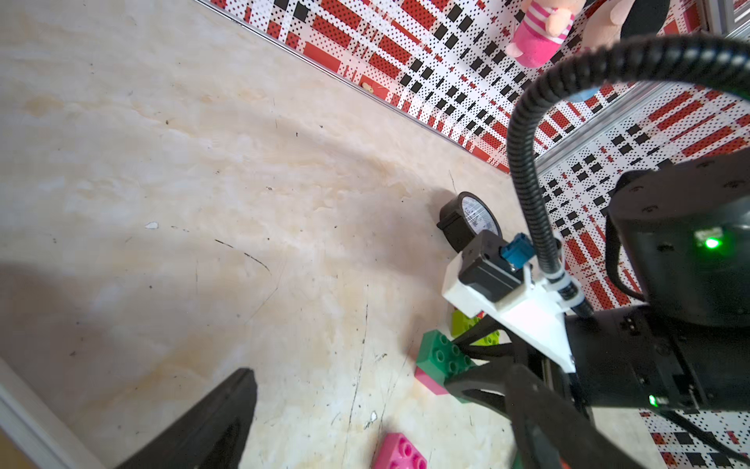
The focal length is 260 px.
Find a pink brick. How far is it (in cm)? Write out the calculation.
Position in the image: (420, 375)
Endpoints: (415, 371), (443, 394)
Apparent span = sqrt((443 - 415)**2 + (394 - 371)**2) = 36 px
True span ~ 3.5 cm
Depth = focal length * true span / apparent span = 260 * 3.5 / 36 = 25.3 cm
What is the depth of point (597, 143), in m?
0.713
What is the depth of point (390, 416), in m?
0.230
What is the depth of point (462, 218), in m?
0.394
